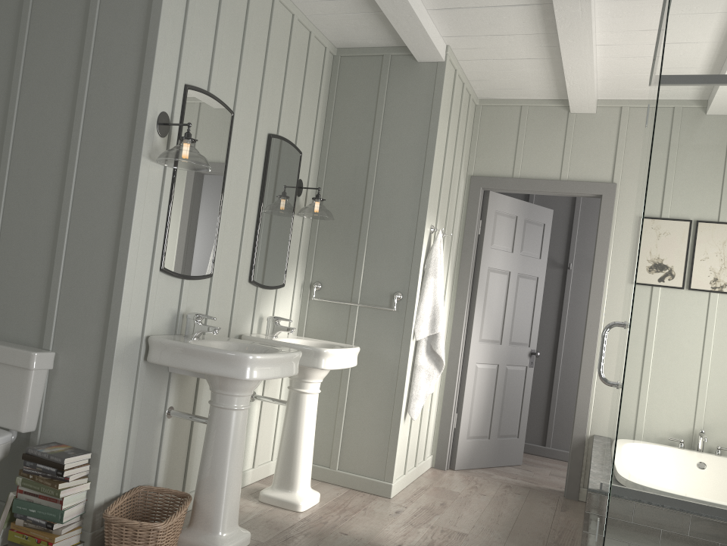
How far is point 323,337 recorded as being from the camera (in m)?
4.29

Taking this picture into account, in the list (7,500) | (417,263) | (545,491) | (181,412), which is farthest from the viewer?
(545,491)

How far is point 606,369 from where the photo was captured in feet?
15.4

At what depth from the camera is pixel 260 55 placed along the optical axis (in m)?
3.53

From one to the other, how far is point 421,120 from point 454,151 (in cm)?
54

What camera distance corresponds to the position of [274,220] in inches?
151

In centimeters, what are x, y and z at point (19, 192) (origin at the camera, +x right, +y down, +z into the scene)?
(-155, -36, 293)

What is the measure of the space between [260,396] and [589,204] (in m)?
3.67

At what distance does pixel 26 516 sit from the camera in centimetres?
255

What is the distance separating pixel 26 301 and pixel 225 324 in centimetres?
99

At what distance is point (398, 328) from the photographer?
4.13m

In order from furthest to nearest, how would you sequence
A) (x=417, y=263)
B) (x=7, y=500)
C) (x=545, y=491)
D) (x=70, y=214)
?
1. (x=545, y=491)
2. (x=417, y=263)
3. (x=70, y=214)
4. (x=7, y=500)

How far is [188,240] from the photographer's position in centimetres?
306

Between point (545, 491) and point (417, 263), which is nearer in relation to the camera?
point (417, 263)

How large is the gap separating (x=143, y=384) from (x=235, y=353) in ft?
1.66

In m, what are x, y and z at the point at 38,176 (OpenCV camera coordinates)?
(-1.45, -0.43, 2.91)

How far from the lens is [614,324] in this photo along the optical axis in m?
2.35

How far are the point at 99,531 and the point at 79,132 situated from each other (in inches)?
66.3

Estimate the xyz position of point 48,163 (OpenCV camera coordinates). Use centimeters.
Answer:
(-139, -49, 289)

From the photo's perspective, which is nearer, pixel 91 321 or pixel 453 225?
pixel 91 321

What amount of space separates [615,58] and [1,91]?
11.1ft

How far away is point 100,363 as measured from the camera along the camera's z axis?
271cm

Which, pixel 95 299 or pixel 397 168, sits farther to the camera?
pixel 397 168
